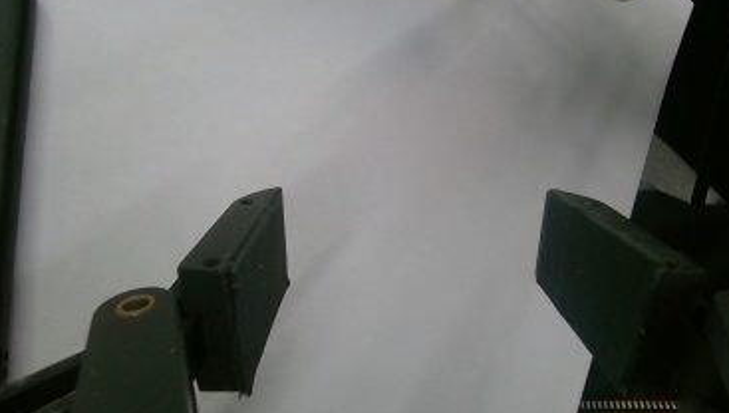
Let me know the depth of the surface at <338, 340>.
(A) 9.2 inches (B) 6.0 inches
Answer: B
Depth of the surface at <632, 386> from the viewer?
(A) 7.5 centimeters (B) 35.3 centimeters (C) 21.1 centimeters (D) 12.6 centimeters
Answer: A
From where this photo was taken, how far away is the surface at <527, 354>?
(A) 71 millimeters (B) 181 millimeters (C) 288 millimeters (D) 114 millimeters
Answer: B
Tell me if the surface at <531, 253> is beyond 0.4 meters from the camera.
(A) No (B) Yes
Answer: A
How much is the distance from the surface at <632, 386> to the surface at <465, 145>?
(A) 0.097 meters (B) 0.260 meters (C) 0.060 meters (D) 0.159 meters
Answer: D
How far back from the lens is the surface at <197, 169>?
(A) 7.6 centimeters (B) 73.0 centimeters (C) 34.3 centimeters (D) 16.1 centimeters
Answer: D
